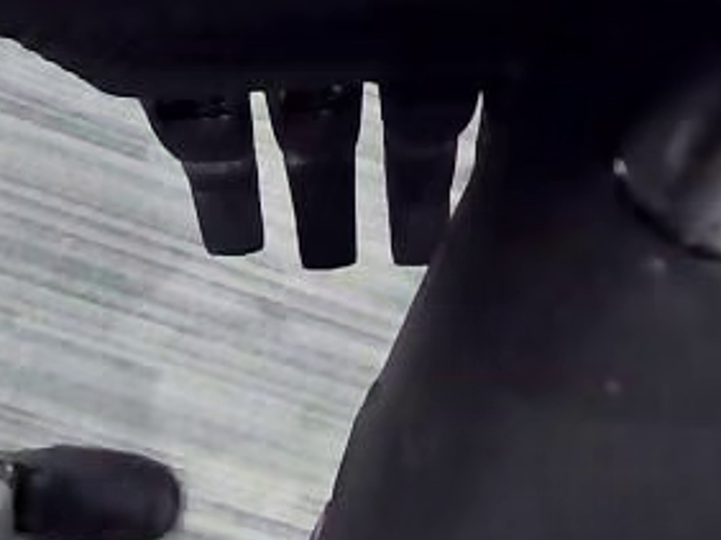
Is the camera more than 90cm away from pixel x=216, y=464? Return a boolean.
False
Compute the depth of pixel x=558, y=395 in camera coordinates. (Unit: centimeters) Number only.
6.6
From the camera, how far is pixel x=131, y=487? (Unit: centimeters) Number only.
54.7
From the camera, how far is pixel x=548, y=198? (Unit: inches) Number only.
2.5
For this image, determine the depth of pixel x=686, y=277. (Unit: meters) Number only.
0.057
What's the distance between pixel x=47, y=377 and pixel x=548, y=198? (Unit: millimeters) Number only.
556
